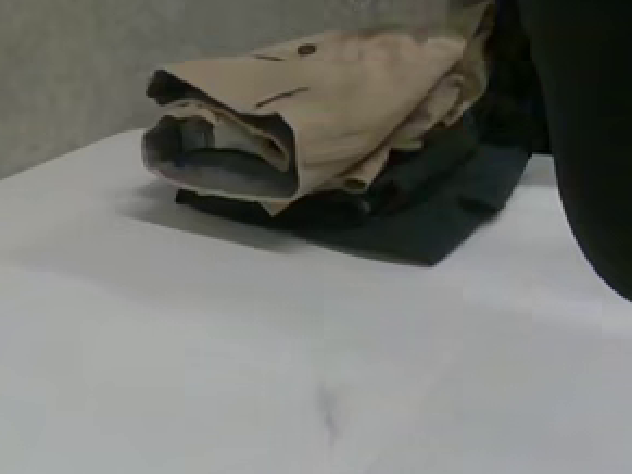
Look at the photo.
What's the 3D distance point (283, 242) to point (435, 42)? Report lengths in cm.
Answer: 19.7 cm.
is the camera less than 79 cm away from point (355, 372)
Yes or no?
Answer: Yes.
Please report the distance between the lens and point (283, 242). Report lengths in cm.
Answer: 62.5 cm.
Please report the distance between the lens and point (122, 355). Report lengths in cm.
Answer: 48.4 cm.
